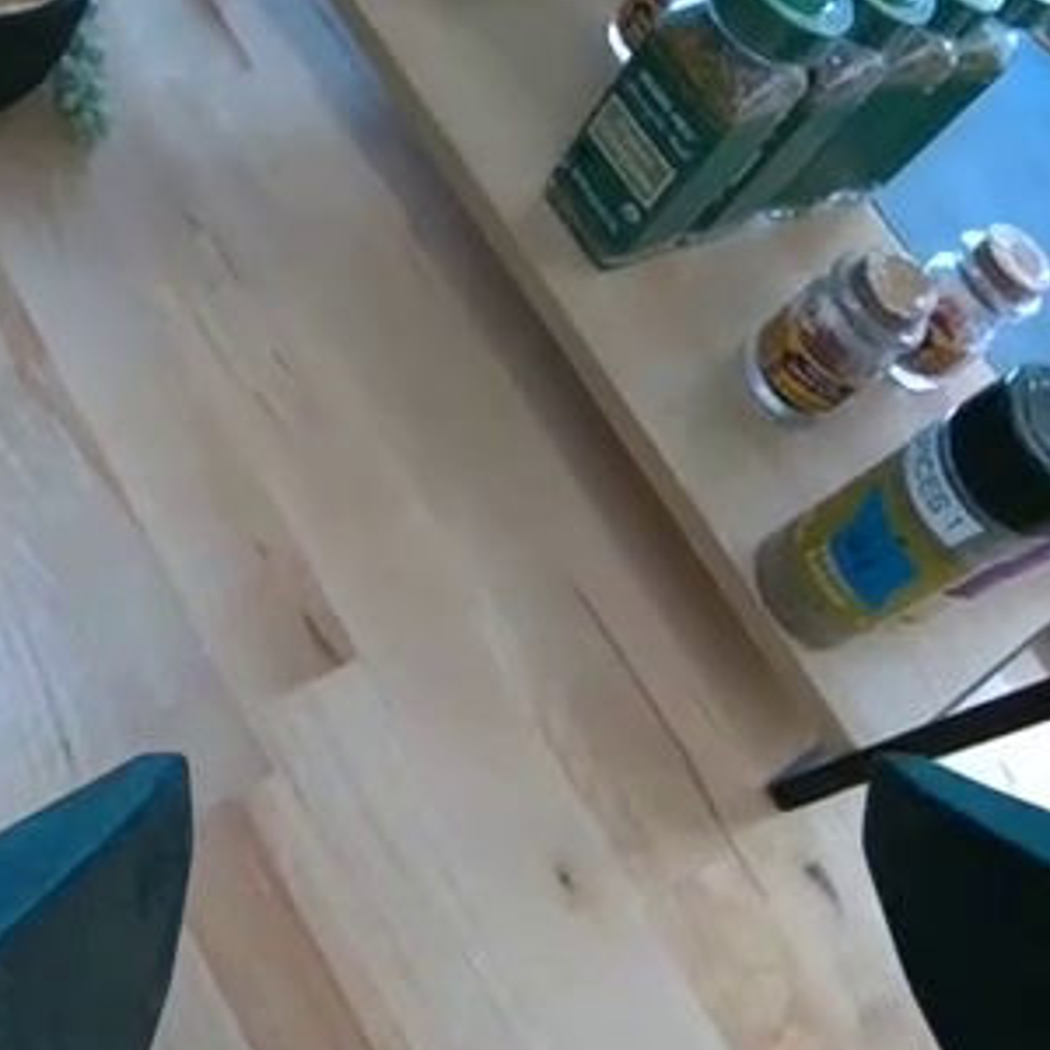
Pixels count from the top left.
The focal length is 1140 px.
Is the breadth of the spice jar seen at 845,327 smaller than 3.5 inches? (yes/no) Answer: yes
